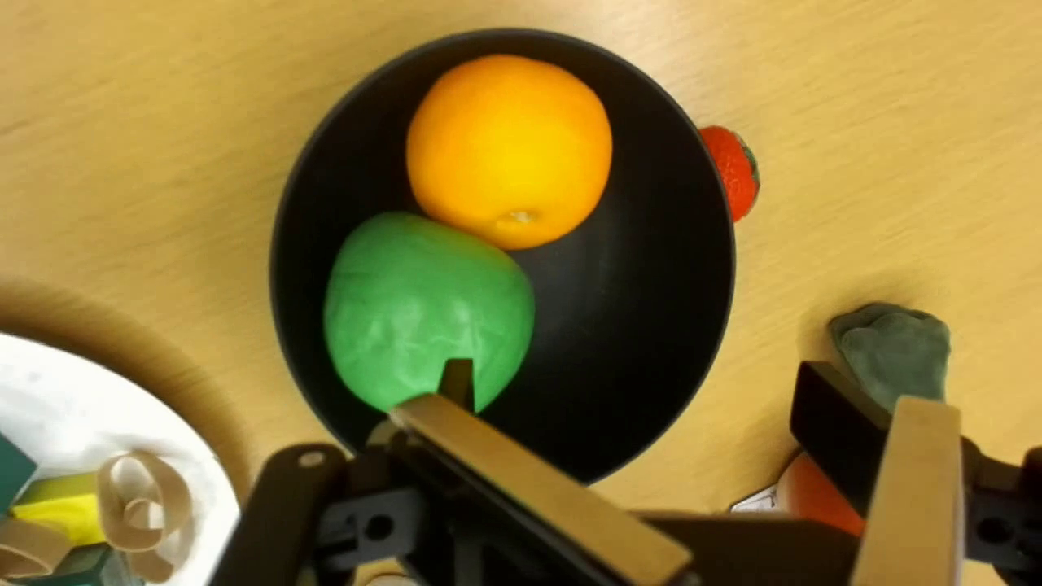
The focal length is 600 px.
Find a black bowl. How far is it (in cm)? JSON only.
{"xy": [631, 277], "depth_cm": 28.5}
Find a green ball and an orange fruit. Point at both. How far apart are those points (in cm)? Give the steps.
Green ball: at (428, 294), depth ≈ 20.2 cm
Orange fruit: at (508, 143), depth ≈ 19.4 cm
Offset in the image plane ≈ 5.6 cm
Depth offset = 20.2 − 19.4 = 0.8 cm
Straight-line distance = √(offset in the image plane² + depth offset²) = √(5.6² + 0.8²) = 5.7 cm
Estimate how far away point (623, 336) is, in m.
0.291
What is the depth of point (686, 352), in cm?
25.9
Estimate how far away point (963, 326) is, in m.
0.381
